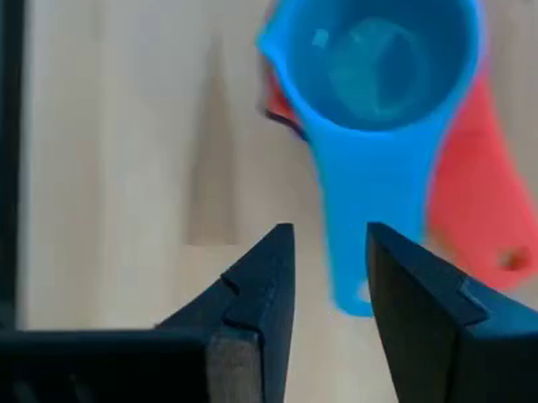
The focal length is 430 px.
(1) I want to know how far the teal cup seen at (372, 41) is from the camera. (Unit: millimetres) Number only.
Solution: 177
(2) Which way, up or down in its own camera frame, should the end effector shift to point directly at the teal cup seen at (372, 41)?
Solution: up
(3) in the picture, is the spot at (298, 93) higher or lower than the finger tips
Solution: higher
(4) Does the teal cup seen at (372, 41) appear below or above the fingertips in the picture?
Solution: above
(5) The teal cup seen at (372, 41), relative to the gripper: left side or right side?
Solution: right
